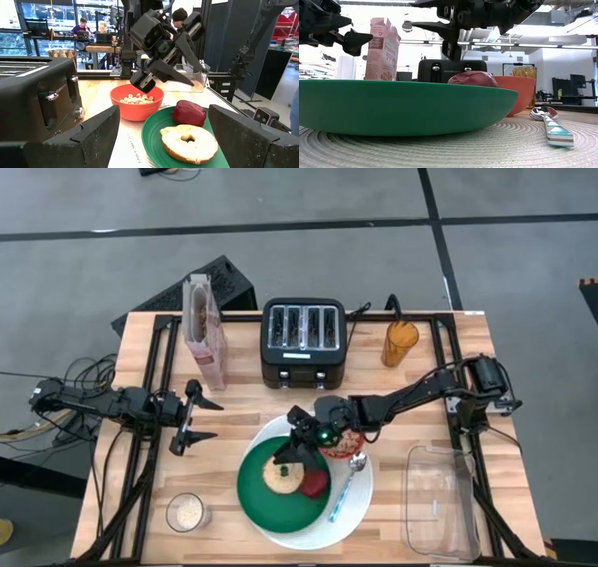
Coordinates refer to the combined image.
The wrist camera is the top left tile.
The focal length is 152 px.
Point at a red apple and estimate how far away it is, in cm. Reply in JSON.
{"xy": [189, 112], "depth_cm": 35.6}
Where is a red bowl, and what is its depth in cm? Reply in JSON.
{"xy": [135, 109], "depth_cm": 36.2}
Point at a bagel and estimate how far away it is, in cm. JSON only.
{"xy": [189, 142], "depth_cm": 29.2}
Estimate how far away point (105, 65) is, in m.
2.50
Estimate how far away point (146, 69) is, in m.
0.30
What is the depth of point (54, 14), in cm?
330.3
